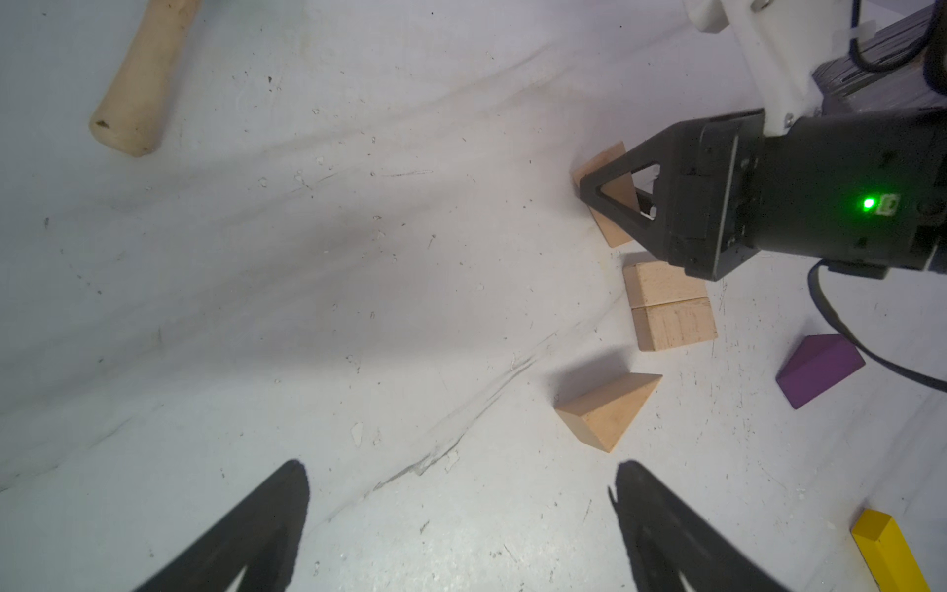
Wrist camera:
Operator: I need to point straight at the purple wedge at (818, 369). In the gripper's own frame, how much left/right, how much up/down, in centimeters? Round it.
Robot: Move the gripper 28 centimeters right and 8 centimeters down.
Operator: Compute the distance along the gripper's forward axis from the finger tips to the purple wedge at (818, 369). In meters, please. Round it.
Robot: 0.15 meters in the pointing direction.
